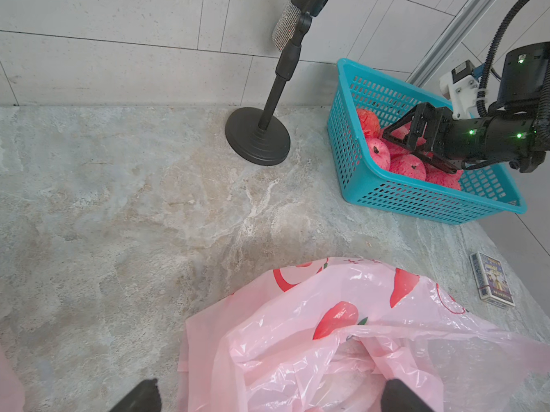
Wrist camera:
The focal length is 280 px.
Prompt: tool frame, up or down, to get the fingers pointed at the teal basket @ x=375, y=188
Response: down

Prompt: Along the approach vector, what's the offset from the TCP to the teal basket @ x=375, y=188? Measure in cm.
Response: 33.6 cm

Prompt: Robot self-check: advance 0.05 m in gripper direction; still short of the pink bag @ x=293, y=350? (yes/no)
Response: yes

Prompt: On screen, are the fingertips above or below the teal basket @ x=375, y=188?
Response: below

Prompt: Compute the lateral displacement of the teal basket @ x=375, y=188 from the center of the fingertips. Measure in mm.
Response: right 153 mm

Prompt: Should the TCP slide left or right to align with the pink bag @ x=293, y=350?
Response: right

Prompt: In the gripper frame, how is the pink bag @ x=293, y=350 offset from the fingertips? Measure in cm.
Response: right 1.5 cm, down 9.5 cm, forward 9.6 cm

